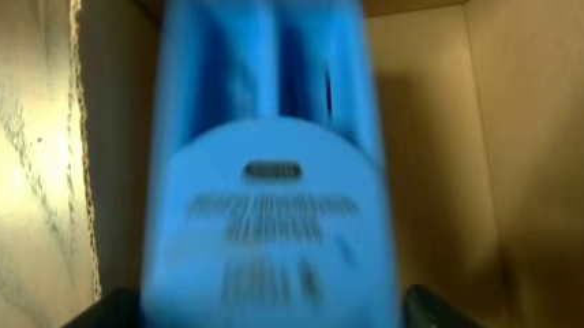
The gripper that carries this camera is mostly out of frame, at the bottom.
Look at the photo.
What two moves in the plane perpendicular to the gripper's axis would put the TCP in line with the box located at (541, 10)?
3.4 in to the right, then 2.2 in up
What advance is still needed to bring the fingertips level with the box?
3.0 in
